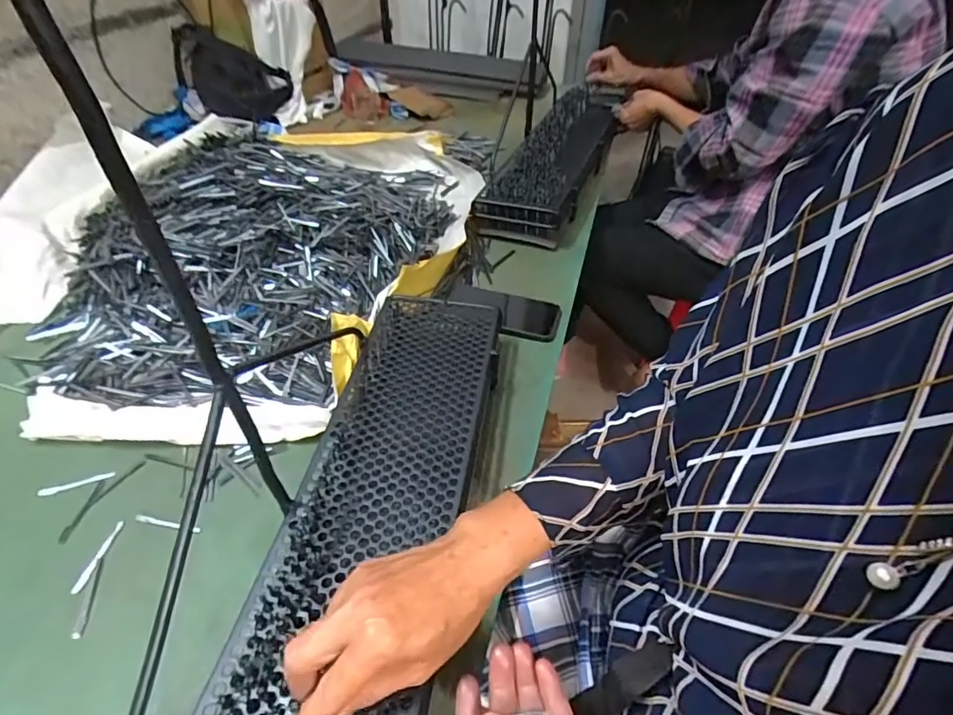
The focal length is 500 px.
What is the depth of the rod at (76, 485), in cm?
52.3
